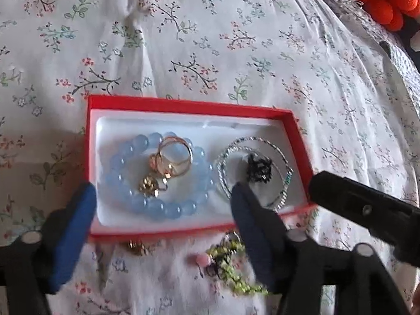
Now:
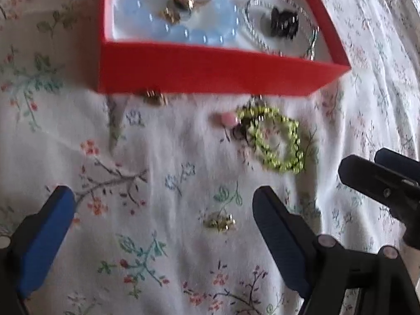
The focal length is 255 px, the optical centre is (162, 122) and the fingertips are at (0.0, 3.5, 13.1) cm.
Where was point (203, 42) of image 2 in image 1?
[177, 214]
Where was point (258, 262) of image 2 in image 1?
out of view
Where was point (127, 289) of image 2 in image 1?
out of view
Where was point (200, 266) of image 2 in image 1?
out of view
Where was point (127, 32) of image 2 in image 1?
[110, 205]
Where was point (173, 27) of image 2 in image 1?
[150, 202]
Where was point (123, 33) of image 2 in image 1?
[106, 207]
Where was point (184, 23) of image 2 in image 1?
[161, 195]
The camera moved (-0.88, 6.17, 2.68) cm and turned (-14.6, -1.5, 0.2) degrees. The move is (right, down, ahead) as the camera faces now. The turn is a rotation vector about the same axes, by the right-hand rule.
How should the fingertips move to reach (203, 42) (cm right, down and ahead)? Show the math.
In image 1: (177, 214)
Lens distortion: small
Without the rotation = (177, 214) rotated by (14.6, 1.5, -0.2) degrees = (183, 145)
Parallax in y = 145 - 42 = 103 px
Pixels from centre = 145 - 122 = 23 px
Depth = (focal length · move down - pixels from centre · move ahead) / parallax = (255 · 6.17 - 23 · 2.68) / 103 = (1573.35 - 61.64) / 103 = 1511.71 / 103 = 14.7 cm
Right of the camera ≈ 2.5 cm
Down from the camera ≈ -4.8 cm
Offset = (right, down, depth) - fingertips = (2.5, -4.8, 14.7) - (0.0, 3.5, 13.1) = (2.5, -8.3, 1.6) cm
Between the fingers? no
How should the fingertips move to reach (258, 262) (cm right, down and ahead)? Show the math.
In image 1: out of view, so can't triangulate
Depth ≈ 14.7 cm
Right of the camera ≈ 6.6 cm
Down from the camera ≈ 9.6 cm
Offset = (right, down, depth) - fingertips = (6.6, 9.6, 14.7) - (0.0, 3.5, 13.1) = (6.6, 6.1, 1.6) cm
Between the fingers? no
